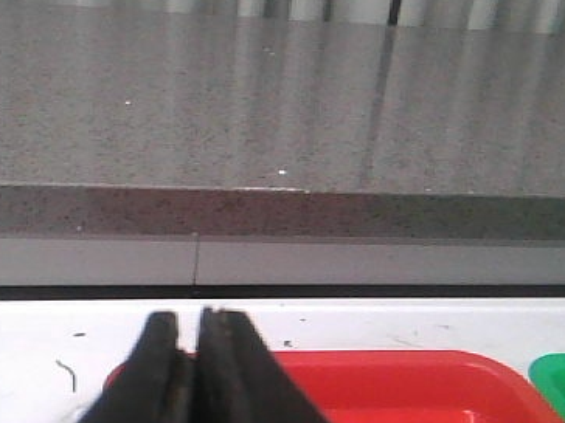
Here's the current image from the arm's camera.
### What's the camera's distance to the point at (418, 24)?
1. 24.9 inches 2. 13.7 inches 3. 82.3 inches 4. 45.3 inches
4.

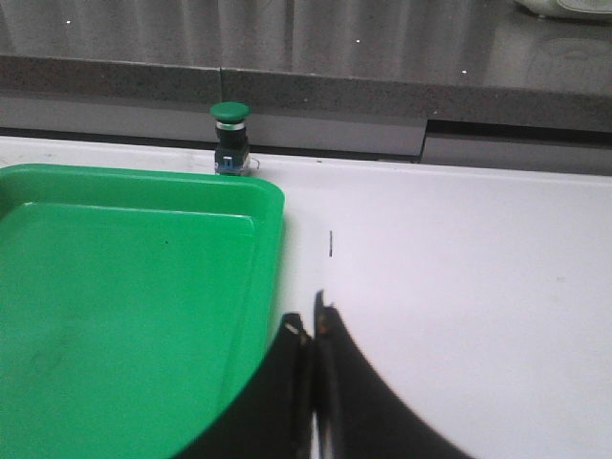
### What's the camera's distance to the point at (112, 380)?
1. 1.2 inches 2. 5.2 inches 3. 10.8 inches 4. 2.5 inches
3.

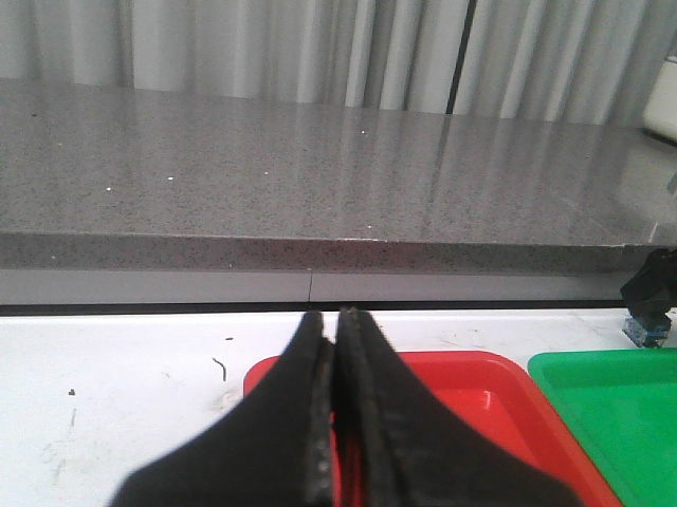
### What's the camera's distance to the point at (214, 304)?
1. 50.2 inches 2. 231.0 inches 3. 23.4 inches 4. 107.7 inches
3.

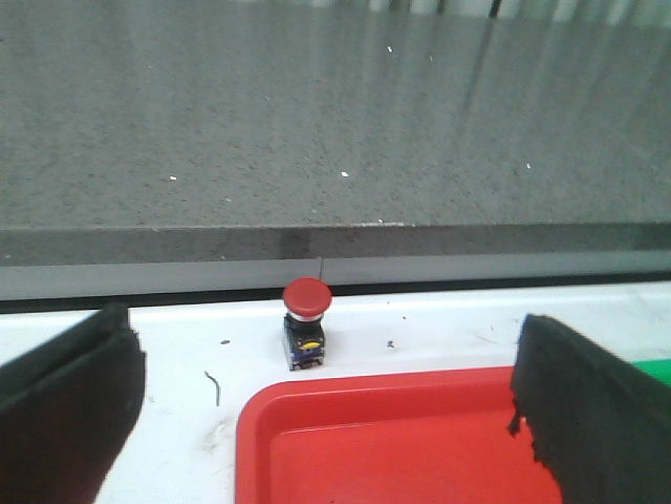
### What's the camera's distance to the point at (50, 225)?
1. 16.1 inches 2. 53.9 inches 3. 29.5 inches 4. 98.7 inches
1.

